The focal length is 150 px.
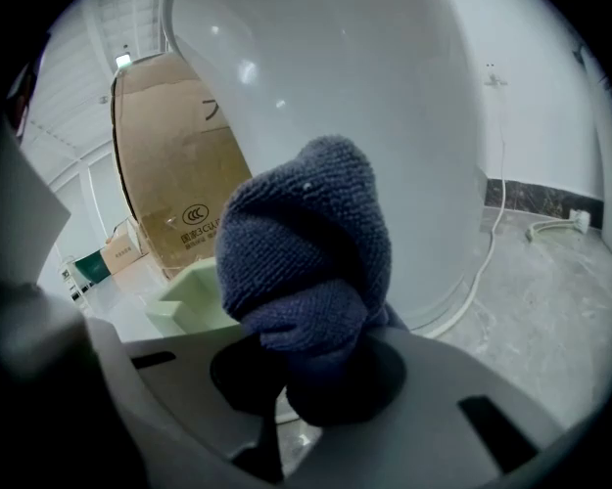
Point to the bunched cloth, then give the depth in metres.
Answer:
(308,248), 0.064 metres

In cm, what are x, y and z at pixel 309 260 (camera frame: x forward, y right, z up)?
(6.4, 0.2, -0.7)

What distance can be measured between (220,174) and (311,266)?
0.37m

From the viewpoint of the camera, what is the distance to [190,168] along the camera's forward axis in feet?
0.87

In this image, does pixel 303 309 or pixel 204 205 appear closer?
pixel 303 309

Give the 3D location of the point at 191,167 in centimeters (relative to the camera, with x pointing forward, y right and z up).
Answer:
(26.6, -26.1, 17.2)

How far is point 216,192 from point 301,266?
352 millimetres

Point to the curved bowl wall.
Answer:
(337, 73)

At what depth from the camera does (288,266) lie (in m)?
0.06

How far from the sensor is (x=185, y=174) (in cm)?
26.2

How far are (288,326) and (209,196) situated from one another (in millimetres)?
360

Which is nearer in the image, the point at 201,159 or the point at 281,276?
the point at 281,276

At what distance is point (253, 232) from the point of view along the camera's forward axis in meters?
0.06

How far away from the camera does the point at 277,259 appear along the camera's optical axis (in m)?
0.06

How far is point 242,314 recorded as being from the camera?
0.07 m

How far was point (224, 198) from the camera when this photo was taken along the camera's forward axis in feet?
1.07

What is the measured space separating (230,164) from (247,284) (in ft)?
1.20

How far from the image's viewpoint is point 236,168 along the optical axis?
0.33 m
